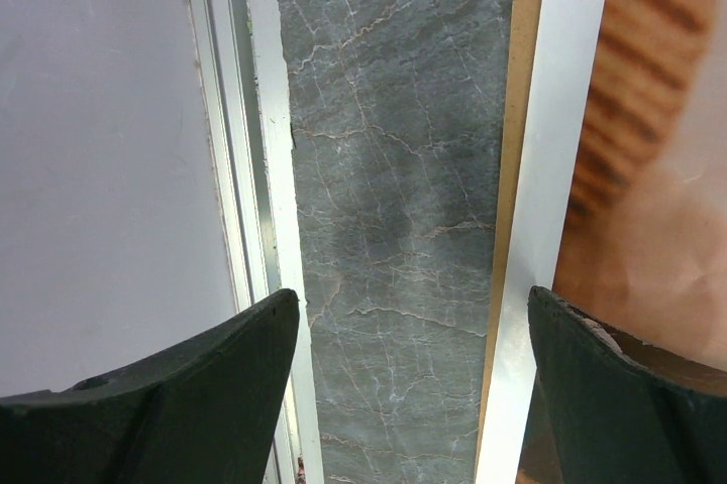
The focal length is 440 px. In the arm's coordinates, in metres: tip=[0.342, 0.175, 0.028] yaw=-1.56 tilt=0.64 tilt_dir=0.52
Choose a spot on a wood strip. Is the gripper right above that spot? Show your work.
Wood strip: pixel (516, 103)
Spot straight below the gripper: (428, 278)
Gap right in the picture ≈ 0.030 m
Gap up in the picture ≈ 0.064 m
Picture right, in the arm's axes = (cos(yaw), sin(yaw)) = (cos(-1.56), sin(-1.56)) = (0.011, -1.000)
Picture up, in the arm's axes = (-sin(yaw), cos(yaw)) = (1.000, 0.011)
Move = gap right · picture right + gap up · picture up = 0.030 · (0.011, -1.000) + 0.064 · (1.000, 0.011) = (0.064, -0.029) m
Target = tip + move = (0.342, 0.175) + (0.064, -0.029) = (0.406, 0.146) m
Length of the move = √(0.064² + (-0.029)²) = 0.070 m
Lined up (within 0.02 m)? 0.070 ≥ 0.02, so no
